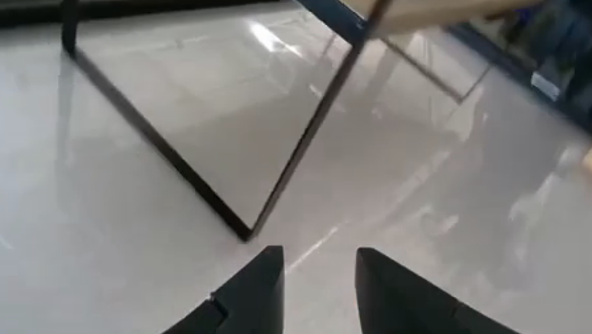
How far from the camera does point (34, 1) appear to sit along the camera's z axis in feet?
1.075

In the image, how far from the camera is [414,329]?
0.069 m

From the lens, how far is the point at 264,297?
0.075 metres

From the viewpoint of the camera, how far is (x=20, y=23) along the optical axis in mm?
321

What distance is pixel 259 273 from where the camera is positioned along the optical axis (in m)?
0.087

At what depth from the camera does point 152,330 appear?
18.3 centimetres

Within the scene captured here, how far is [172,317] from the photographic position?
0.190 metres

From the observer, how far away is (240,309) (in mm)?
69
